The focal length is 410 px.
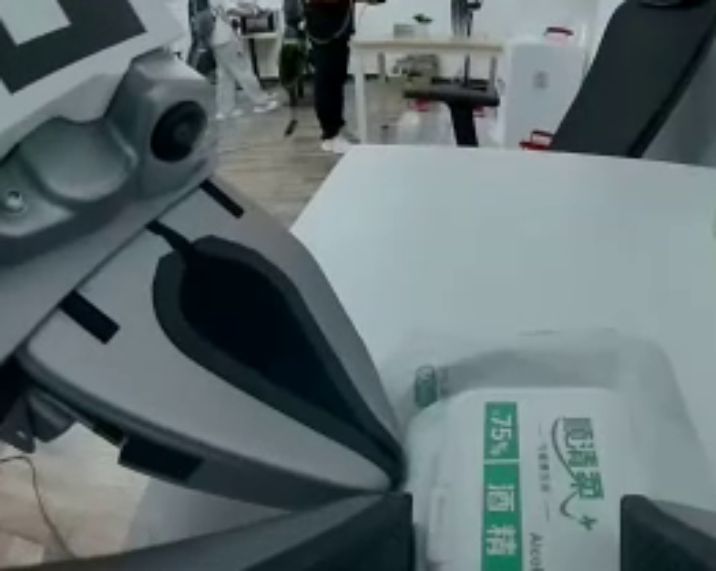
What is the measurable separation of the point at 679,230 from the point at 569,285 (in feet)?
0.52

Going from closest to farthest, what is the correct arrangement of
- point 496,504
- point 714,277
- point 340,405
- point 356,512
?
1. point 356,512
2. point 496,504
3. point 340,405
4. point 714,277

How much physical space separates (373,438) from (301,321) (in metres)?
0.04

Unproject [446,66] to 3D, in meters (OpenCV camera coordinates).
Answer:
(1.105, -3.212, 5.678)

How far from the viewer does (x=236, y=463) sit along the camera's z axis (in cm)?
10.3

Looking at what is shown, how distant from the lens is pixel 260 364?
147mm

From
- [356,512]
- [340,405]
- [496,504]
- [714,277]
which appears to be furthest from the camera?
[714,277]

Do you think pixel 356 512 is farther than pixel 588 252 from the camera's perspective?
No

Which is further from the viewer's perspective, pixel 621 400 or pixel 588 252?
pixel 588 252

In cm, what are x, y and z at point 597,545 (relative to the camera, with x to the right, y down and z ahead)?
(6.0, 7.3, 8.8)

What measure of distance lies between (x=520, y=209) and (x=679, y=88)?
38.4 centimetres

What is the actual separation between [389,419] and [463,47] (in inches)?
107.33

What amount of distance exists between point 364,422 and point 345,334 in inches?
1.41

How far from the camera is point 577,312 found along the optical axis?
22.9 cm

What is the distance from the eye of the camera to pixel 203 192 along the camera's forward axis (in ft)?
0.48

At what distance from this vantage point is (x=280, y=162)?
3.16 metres

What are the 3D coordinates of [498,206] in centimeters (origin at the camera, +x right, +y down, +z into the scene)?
(12.5, -7.5, 36.4)

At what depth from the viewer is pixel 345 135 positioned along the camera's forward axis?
332.9 cm

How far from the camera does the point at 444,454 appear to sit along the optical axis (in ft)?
0.41

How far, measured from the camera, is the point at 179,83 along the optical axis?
0.365 ft

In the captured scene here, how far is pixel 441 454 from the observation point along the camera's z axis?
0.13 meters

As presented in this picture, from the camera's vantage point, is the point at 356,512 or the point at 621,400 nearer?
the point at 356,512

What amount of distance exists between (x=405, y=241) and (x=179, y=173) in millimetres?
217
